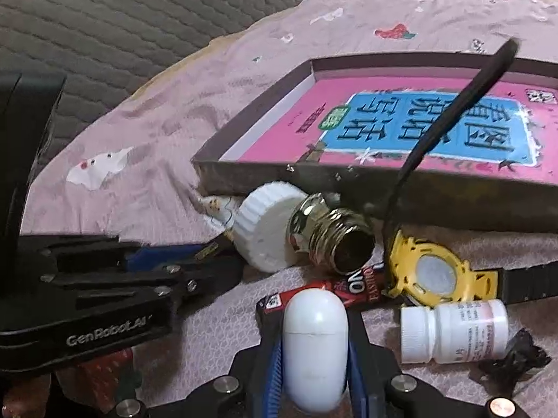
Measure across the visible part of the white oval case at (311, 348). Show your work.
Real span: about 2.1 cm
Opposite edges: (282, 348), (348, 348)
Apparent span = 348 - 282 = 66 px
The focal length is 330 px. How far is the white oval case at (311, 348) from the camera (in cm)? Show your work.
Distance = focal length * real span / apparent span = 330 * 2.1 / 66 = 10.5 cm
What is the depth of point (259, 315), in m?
0.163
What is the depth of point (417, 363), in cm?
13.1
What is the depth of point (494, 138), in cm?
21.0
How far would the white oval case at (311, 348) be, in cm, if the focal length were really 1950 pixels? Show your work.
Distance = focal length * real span / apparent span = 1950 * 2.1 / 66 = 62.0 cm
